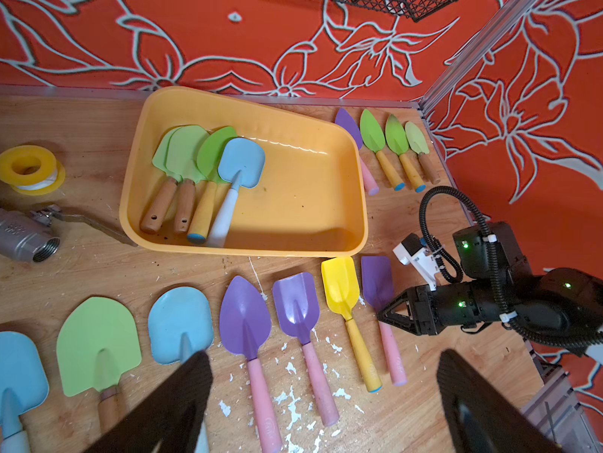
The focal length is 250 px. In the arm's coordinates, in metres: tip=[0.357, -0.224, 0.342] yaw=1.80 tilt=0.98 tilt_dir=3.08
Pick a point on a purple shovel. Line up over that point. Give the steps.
Purple shovel: at (294, 290)
Going straight down, the gripper lands at: (237, 353)
Offset right in the picture ≈ 0.076 m
Offset up in the picture ≈ 0.085 m
Picture right, in the arm's axes = (cos(yaw), sin(yaw)) = (cos(1.80), sin(1.80)) = (-0.227, 0.974)
Picture up, in the arm's axes = (-sin(yaw), cos(yaw)) = (-0.974, -0.227)
Move = offset right · picture right + offset up · picture up = 0.076 · (-0.227, 0.974) + 0.085 · (-0.974, -0.227) = (-0.100, 0.055) m
Goal = tip + move = (0.357, -0.224) + (-0.100, 0.055) = (0.257, -0.169) m
Length of the move = √((-0.100)² + 0.055²) = 0.114 m
Lined up before the move (within 0.02 m)? 0.114 ≥ 0.02, so no
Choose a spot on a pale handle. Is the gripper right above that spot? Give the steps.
Pale handle: at (319, 384)
Going straight down, the gripper lands at: (237, 353)
Offset right in the picture ≈ 0.120 m
Offset up in the picture ≈ -0.039 m
Picture right, in the arm's axes = (cos(yaw), sin(yaw)) = (cos(1.80), sin(1.80)) = (-0.227, 0.974)
Picture up, in the arm's axes = (-sin(yaw), cos(yaw)) = (-0.974, -0.227)
Move = offset right · picture right + offset up · picture up = 0.120 · (-0.227, 0.974) + (-0.039) · (-0.974, -0.227) = (0.011, 0.126) m
Goal = tip + move = (0.357, -0.224) + (0.011, 0.126) = (0.368, -0.098) m
Length of the move = √(0.011² + 0.126²) = 0.126 m
Lined up (within 0.02 m)? 0.126 ≥ 0.02, so no
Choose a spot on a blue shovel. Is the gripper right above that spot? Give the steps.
Blue shovel: at (179, 318)
Going straight down, the gripper lands at: (237, 353)
Offset right in the picture ≈ -0.081 m
Offset up in the picture ≈ 0.040 m
Picture right, in the arm's axes = (cos(yaw), sin(yaw)) = (cos(1.80), sin(1.80)) = (-0.227, 0.974)
Picture up, in the arm's axes = (-sin(yaw), cos(yaw)) = (-0.974, -0.227)
Move = offset right · picture right + offset up · picture up = -0.081 · (-0.227, 0.974) + 0.040 · (-0.974, -0.227) = (-0.021, -0.088) m
Goal = tip + move = (0.357, -0.224) + (-0.021, -0.088) = (0.336, -0.312) m
Length of the move = √((-0.021)² + (-0.088)²) = 0.090 m
Lined up (within 0.02 m)? 0.090 ≥ 0.02, so no
